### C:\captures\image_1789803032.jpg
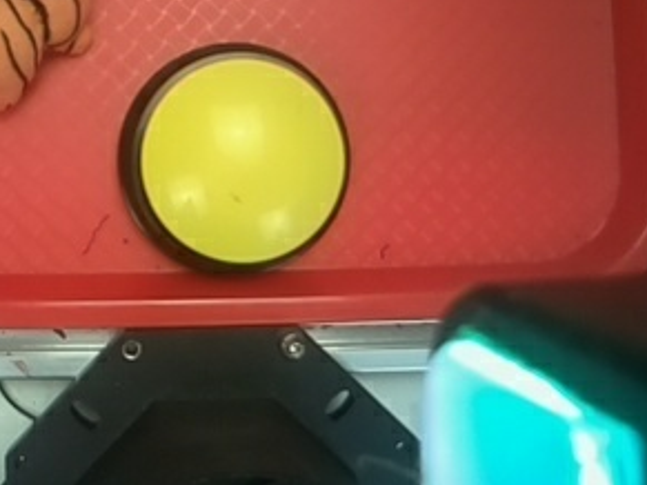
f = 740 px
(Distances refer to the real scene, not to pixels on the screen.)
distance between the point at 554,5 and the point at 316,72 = 10.4 cm.
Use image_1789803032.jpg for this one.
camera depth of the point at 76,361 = 27.7 cm.
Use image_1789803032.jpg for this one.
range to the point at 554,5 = 31.3 cm.
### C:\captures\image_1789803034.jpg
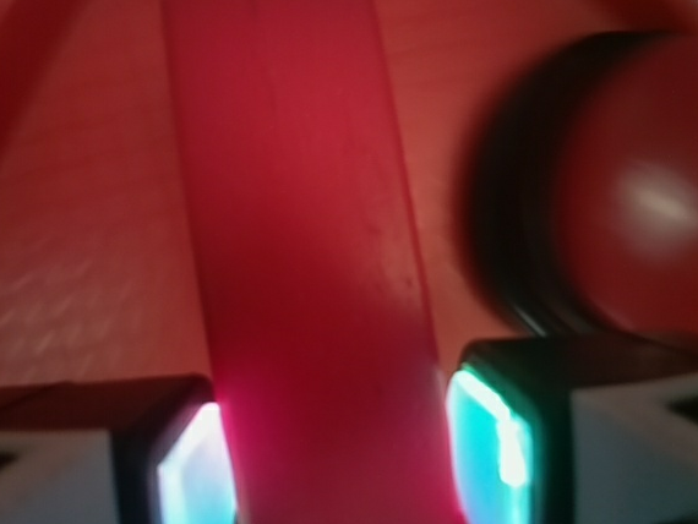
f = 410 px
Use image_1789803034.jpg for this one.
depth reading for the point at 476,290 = 11.0 cm.
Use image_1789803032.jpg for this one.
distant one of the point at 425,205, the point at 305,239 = The point at 425,205.
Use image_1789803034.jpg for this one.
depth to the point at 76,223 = 9.1 cm.
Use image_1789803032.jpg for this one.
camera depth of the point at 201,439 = 23.3 cm.
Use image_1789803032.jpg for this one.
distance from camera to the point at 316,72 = 29.0 cm.
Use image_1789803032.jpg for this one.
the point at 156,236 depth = 26.8 cm.
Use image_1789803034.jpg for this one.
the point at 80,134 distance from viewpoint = 8.9 cm.
